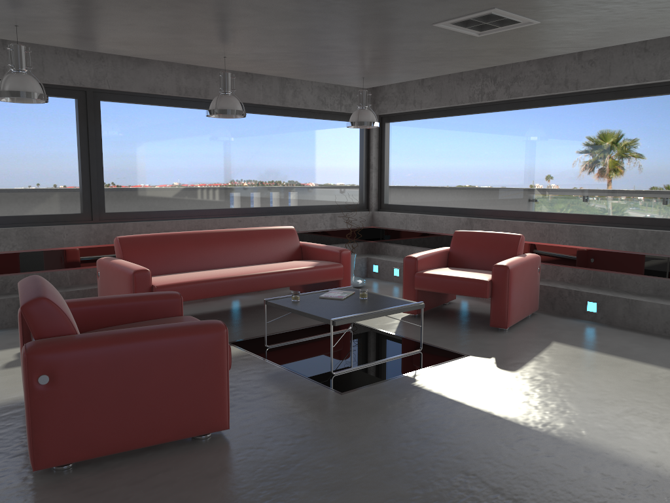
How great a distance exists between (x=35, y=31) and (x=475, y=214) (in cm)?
548

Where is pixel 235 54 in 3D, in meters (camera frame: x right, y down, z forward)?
(-0.94, -1.86, 5.46)

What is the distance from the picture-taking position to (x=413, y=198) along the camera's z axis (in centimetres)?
874

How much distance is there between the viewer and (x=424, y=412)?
3720 millimetres

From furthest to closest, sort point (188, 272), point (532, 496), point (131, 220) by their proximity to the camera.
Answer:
point (131, 220) > point (188, 272) > point (532, 496)

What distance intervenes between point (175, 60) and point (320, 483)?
14.7 ft

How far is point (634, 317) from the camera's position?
578 centimetres

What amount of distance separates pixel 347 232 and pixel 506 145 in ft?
8.83

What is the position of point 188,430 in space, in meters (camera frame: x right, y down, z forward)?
(-0.82, 1.00, 3.23)

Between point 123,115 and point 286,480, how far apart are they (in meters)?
5.20

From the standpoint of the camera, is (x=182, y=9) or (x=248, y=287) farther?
(x=248, y=287)

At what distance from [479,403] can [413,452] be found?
891 millimetres

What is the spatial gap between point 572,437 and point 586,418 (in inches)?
13.7

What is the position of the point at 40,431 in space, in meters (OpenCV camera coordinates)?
(-1.45, 0.88, 2.86)

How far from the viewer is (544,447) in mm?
3237

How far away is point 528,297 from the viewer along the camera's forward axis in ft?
19.8

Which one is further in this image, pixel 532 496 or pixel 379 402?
pixel 379 402

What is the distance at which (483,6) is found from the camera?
3.92 m

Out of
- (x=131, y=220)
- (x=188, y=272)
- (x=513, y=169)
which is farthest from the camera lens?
(x=513, y=169)

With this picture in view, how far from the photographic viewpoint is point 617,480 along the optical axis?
2888 millimetres

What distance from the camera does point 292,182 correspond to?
8325mm

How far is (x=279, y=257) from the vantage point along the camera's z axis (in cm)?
705

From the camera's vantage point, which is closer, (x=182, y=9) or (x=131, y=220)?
(x=182, y=9)
